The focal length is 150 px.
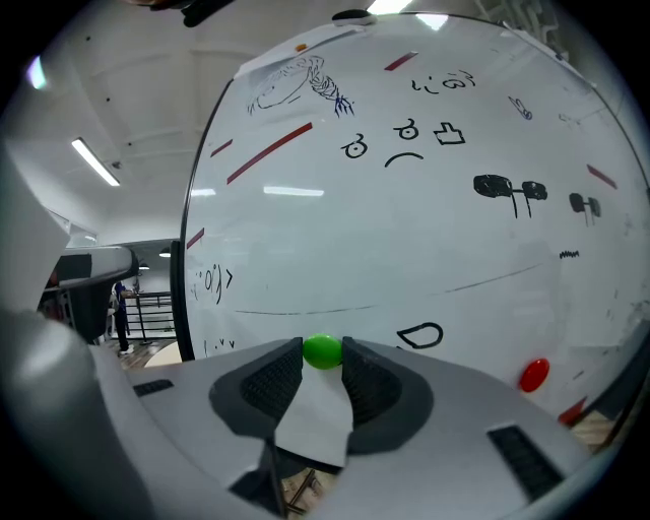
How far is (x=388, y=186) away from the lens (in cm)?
9.8

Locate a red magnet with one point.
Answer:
(535, 374)

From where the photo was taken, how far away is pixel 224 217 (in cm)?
16.4

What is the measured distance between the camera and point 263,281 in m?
0.133

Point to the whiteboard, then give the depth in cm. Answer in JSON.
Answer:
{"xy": [407, 223], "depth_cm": 9.2}

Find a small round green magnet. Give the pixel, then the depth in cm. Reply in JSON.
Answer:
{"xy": [322, 351], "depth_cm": 10.4}

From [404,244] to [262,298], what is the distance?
0.124 metres

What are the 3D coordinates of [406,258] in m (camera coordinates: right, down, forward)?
(0.053, -0.002, 0.091)

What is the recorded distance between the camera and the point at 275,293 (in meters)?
0.127

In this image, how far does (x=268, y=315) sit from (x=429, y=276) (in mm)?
130

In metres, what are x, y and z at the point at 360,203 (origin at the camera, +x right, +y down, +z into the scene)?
(0.025, -0.041, 0.105)

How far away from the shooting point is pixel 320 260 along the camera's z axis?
113mm

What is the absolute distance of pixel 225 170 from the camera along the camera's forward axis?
17.6 centimetres

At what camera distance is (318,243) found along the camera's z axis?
0.115 m

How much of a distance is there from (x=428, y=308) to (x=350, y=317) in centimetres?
5.1

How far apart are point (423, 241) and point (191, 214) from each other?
1.052 feet

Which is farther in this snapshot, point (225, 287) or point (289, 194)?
point (225, 287)

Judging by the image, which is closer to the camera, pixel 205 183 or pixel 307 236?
pixel 307 236

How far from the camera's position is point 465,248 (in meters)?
0.077

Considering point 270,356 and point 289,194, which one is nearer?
point 270,356
